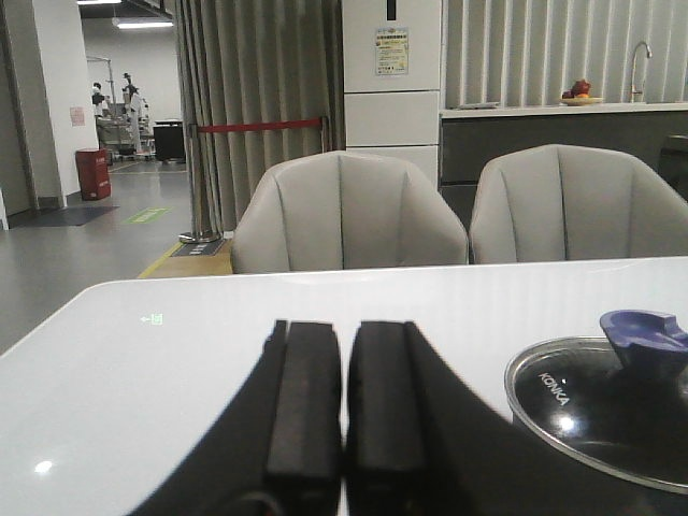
[request] which of the spot at x=305, y=487 and the spot at x=374, y=204 does the camera see from farther away
[reply] the spot at x=374, y=204
[request] Which of the spot at x=581, y=391 and the spot at x=329, y=281 is at the front, depth-wise?
[reply] the spot at x=581, y=391
[request] How far back from the lens is the spot at x=409, y=57? I need it in millimetres.
[reply] 3146 mm
[request] Compute the depth of the spot at x=667, y=440 in camera coordinates. I need it in millimetres.
[reply] 288 mm
[request] What's the distance from my viewpoint to the spot at x=326, y=196? I need it in millimetres.
[reply] 1173 mm
